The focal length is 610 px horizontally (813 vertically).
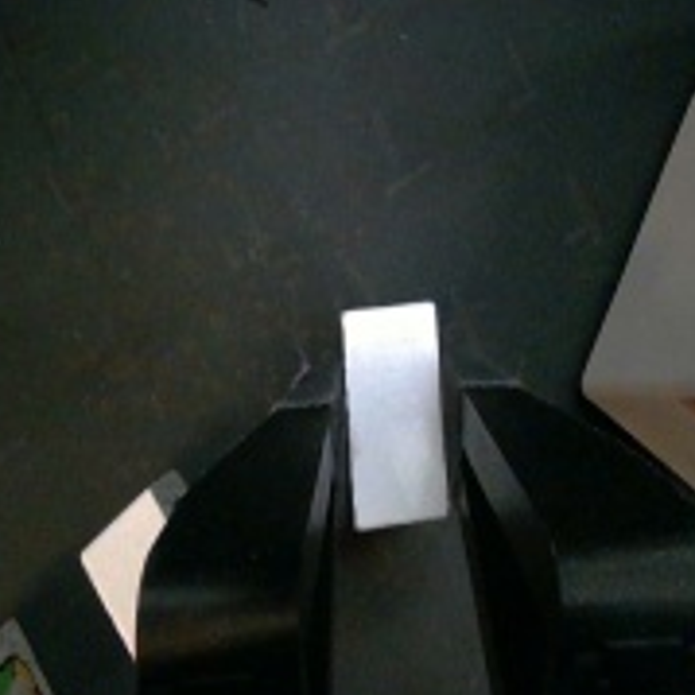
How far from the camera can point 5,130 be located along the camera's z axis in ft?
0.508

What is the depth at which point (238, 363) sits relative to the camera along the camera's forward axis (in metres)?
0.156

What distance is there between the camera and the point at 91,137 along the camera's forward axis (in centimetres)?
15.6

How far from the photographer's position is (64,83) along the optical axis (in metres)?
0.156

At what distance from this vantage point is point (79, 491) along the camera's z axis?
0.153 m
